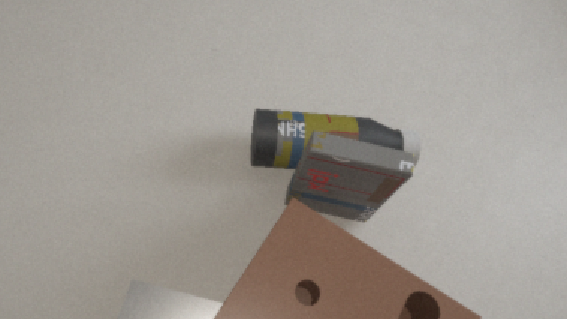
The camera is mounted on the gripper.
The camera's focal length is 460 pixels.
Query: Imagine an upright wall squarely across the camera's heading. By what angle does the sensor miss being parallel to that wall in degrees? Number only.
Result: 62
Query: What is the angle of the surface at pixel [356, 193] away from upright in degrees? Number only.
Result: 0
